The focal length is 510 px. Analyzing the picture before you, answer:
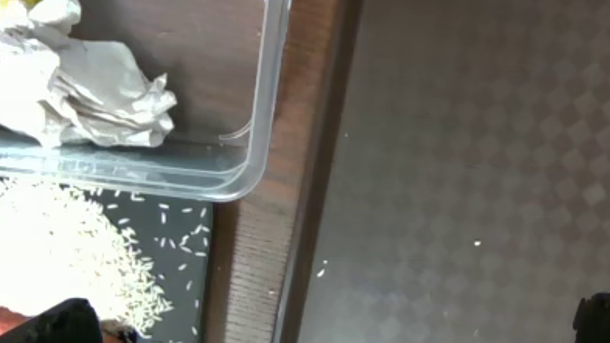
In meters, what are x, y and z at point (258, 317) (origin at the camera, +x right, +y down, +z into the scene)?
(-0.029, 0.092, 0.327)

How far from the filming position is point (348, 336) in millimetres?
325

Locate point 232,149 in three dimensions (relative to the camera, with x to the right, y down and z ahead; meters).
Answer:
(-0.044, -0.013, 0.309)

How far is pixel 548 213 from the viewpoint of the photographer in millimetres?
306

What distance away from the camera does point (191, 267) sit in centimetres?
32.3

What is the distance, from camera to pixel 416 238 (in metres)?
0.313

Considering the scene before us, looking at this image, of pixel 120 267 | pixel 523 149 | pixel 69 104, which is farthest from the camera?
pixel 120 267

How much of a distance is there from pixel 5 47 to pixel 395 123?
215 millimetres

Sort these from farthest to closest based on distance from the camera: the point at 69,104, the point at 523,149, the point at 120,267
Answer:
the point at 120,267 > the point at 523,149 > the point at 69,104

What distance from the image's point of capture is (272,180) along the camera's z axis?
315mm

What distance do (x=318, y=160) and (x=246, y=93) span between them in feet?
0.197

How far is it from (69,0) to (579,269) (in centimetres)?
33.7

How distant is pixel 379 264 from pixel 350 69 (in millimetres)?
123

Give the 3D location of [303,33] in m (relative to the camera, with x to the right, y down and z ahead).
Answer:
(-0.001, -0.083, 0.301)

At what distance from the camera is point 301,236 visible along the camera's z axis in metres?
0.318

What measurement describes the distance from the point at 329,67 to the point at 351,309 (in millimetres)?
152

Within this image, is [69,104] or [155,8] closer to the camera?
[69,104]

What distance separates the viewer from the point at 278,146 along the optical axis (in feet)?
1.022

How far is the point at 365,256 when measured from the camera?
317 millimetres

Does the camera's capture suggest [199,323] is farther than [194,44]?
Yes

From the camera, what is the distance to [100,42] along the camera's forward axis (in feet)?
0.944

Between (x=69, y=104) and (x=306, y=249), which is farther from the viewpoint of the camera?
(x=306, y=249)

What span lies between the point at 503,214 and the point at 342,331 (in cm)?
12.5
